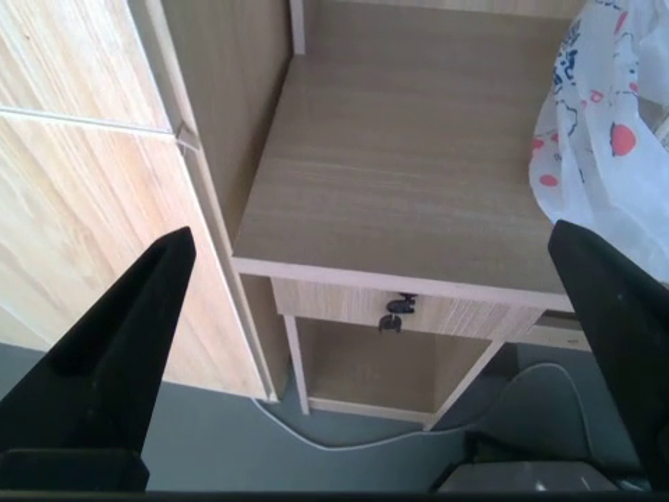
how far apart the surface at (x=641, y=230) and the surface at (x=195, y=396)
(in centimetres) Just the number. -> 90.9
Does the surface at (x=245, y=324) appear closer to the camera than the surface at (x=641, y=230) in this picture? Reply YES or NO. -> NO
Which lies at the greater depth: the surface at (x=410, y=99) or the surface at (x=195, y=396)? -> surface at (x=195, y=396)
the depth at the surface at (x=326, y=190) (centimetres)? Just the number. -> 46.4
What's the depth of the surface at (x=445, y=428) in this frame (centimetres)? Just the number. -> 98.6
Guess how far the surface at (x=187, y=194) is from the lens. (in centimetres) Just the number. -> 41.1
